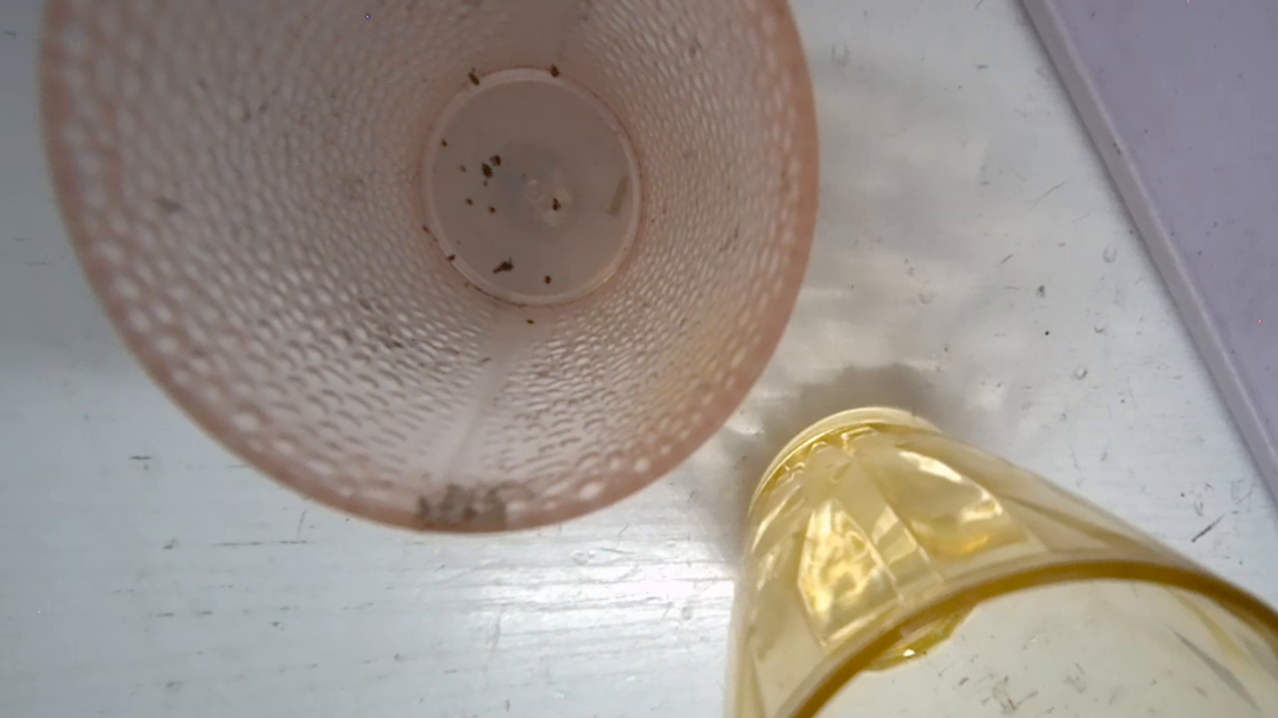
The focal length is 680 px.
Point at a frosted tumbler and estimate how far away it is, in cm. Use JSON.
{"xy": [431, 97], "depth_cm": 12.6}
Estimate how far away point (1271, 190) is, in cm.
17.0
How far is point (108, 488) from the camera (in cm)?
14.1
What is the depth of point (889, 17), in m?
0.146
